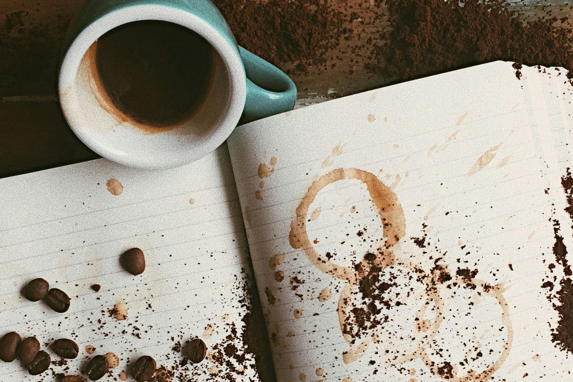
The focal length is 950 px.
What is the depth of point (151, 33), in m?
0.335
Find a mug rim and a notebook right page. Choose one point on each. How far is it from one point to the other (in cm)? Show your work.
Mug rim: pixel (142, 152), depth ~ 34.0 cm
Notebook right page: pixel (442, 371), depth ~ 36.4 cm
Difference in the image plane ~ 13.7 cm
Depth difference = 36.4 - 34.0 = 2.4 cm
Total distance = sqrt(difference in the image plane**2 + depth difference**2) = sqrt(13.7**2 + 2.4**2) = 13.9 cm
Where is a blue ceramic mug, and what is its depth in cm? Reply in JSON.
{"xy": [217, 98], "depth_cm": 33.6}
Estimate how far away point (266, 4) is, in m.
0.367
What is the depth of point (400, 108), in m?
0.359
